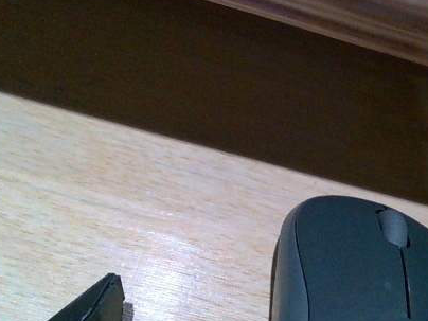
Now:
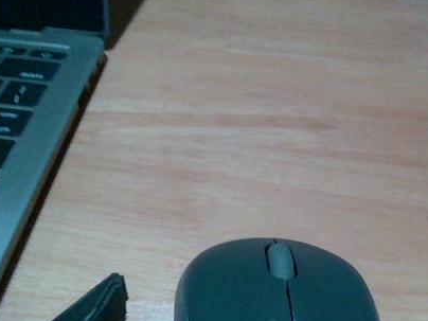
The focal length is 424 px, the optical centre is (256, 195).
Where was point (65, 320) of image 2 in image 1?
on the gripper
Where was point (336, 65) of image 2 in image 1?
out of view
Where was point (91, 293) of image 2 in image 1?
on the gripper
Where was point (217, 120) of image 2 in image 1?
out of view
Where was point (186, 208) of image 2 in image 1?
out of view
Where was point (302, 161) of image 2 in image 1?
out of view
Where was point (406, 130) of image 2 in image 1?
out of view
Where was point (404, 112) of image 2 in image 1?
out of view
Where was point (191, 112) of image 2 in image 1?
out of view
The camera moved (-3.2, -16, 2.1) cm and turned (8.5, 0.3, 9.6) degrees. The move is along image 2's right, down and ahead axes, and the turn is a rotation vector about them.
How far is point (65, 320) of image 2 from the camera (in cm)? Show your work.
In image 1: it moves with the camera, so can't triangulate
Depth ~ 8.1 cm
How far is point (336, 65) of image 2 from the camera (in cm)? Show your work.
In image 1: out of view, so can't triangulate
Depth ~ 26.8 cm
